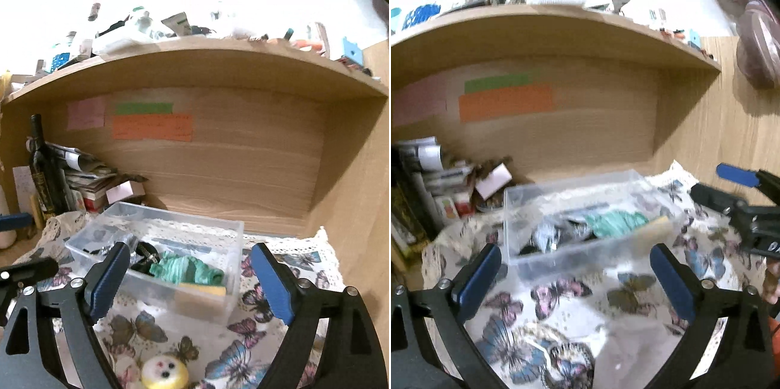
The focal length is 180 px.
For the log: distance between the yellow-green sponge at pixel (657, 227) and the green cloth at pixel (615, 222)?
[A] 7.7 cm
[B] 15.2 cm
A
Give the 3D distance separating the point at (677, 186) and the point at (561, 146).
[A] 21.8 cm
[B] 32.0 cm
B
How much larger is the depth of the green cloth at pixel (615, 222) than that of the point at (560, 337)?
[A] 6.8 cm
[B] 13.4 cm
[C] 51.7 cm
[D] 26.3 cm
B
